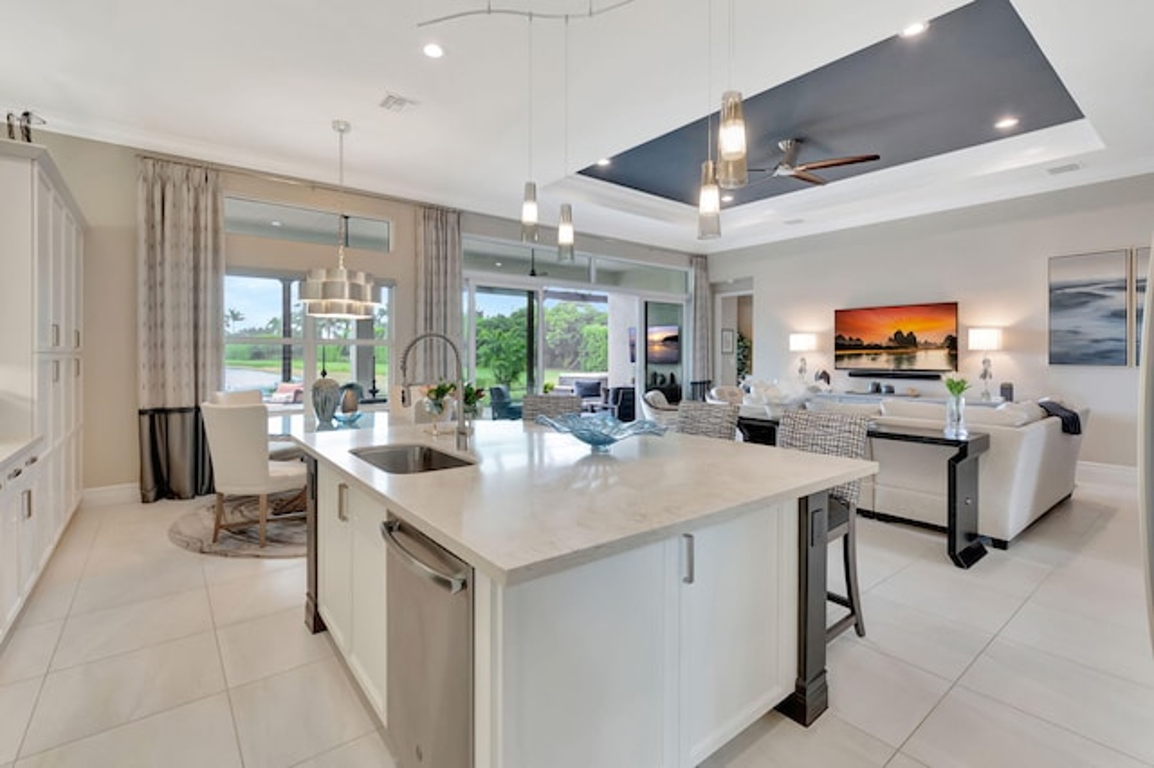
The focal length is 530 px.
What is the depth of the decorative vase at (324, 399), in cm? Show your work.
Endpoints: (326, 376), (326, 427)
True span ≈ 37.5 cm
Span in the image = 427 − 376 = 51 px
Distance from the camera = focal length × true span / span in the image = 530 × 37.5 / 51 = 389.7 cm
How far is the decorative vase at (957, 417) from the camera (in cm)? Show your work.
Endpoints: (954, 395), (956, 439)
True span ≈ 28.4 cm
Span in the image = √((956 − 954)² + (439 − 395)²) = 44 px
Distance from the camera = focal length × true span / span in the image = 530 × 28.4 / 44 = 342.1 cm
